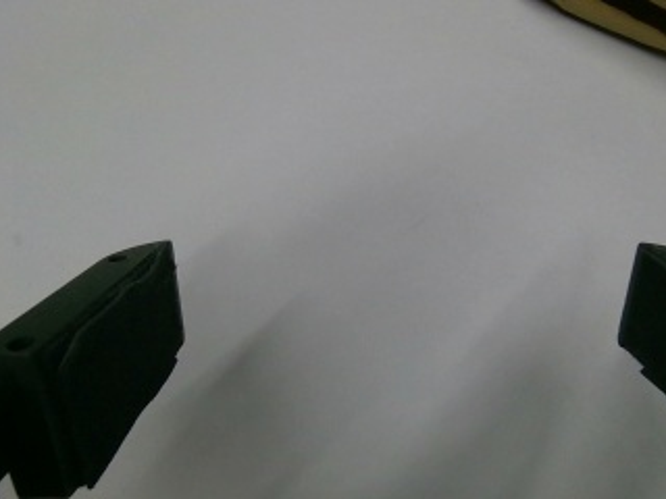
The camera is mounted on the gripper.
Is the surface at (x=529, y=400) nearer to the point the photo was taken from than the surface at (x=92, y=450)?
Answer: no
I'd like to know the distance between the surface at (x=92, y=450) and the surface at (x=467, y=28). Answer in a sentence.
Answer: The direct distance between the surface at (x=92, y=450) and the surface at (x=467, y=28) works out to 0.171 metres.
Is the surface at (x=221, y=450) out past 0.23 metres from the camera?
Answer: no
